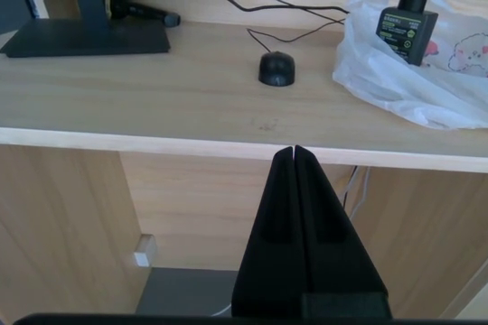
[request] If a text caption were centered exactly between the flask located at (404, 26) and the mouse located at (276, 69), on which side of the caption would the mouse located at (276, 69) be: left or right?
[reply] left
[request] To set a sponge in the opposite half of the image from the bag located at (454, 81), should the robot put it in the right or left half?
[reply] left
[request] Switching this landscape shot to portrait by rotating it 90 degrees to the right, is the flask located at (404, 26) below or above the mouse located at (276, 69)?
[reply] below
